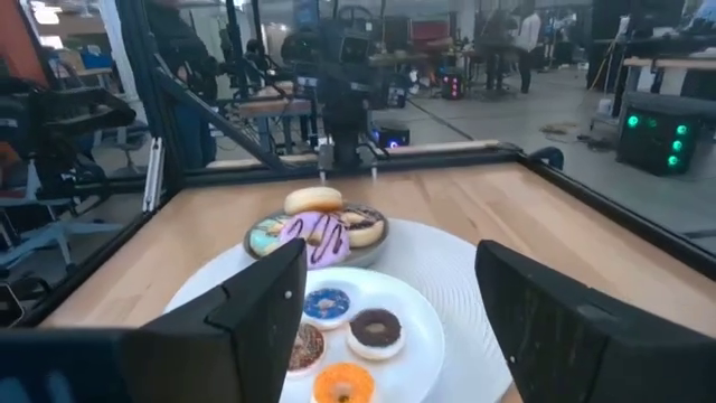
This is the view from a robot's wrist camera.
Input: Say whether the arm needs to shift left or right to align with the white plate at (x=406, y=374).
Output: With the gripper as reference, the white plate at (x=406, y=374) sits to the right.
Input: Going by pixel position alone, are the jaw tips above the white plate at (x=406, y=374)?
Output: Yes.
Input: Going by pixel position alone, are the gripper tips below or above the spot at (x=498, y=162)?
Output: In the photo, the gripper tips are below the spot at (x=498, y=162).
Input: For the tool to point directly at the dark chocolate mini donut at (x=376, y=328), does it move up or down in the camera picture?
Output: For the fingers to point right at the dark chocolate mini donut at (x=376, y=328), the wrist-cam view says move down.
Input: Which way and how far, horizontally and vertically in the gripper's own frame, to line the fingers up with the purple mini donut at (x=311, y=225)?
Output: The in-plane displacement from the gripper axis to the purple mini donut at (x=311, y=225) amounts to 0.066 metres to the left and 0.128 metres down.
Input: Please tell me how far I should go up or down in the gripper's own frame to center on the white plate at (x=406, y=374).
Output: For the arm to point straight at the white plate at (x=406, y=374), its up/down shift in the end effector's frame is 0.174 metres down.
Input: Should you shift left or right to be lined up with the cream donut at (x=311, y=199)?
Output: To reach the cream donut at (x=311, y=199), the hand has to go left.
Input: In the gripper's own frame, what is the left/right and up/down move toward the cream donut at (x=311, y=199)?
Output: To center the cream donut at (x=311, y=199) on the tool axis, the gripper moves 0.073 metres to the left and 0.120 metres down.
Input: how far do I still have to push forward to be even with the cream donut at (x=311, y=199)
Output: Depth-wise, along the approach, the cream donut at (x=311, y=199) lies in front of the fingers by 0.366 metres.
